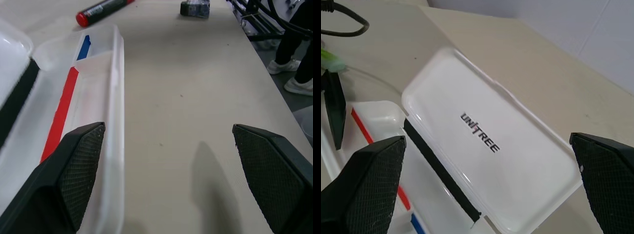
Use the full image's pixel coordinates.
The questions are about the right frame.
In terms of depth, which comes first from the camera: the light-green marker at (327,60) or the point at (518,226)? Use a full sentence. When the light-green marker at (327,60) and the point at (518,226) are compared by distance to the camera, the closer is the point at (518,226).
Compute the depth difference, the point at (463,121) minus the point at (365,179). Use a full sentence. The additional distance from the camera to the point at (463,121), beyond the point at (365,179), is 6.4 inches.
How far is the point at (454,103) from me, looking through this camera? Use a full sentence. From the lens, the point at (454,103) is about 9.2 inches away.
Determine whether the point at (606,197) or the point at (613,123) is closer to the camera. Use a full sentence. Between the point at (606,197) and the point at (613,123), the lens is nearest to the point at (606,197).
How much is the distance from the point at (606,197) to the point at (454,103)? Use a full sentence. distance from the point at (606,197) to the point at (454,103) is roughly 6.8 inches
